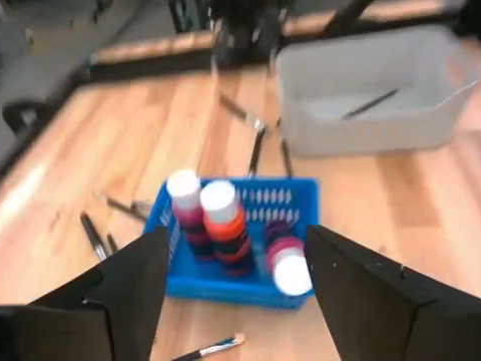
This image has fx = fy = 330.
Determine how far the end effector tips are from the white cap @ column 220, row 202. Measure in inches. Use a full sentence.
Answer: The distance from the fingertips to the white cap @ column 220, row 202 is 5.2 inches.
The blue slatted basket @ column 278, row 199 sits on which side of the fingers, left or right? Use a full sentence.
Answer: To bring the tool in line with the blue slatted basket @ column 278, row 199, nudge it right.
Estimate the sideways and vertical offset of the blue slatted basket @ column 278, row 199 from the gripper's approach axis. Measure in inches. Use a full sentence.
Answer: The alignment correction needed for the blue slatted basket @ column 278, row 199 in gripper coordinates is 2.1 inches right and 2.7 inches down.
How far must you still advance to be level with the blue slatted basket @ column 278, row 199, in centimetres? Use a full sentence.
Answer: Ignoring sideways offset, the blue slatted basket @ column 278, row 199 is ahead of the fingertips along the approach axis by 20.0 centimetres.
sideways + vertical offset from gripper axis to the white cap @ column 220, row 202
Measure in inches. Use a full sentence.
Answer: The alignment correction needed for the white cap @ column 220, row 202 in the end effector's frame is 0.2 inches left and 1.6 inches down.
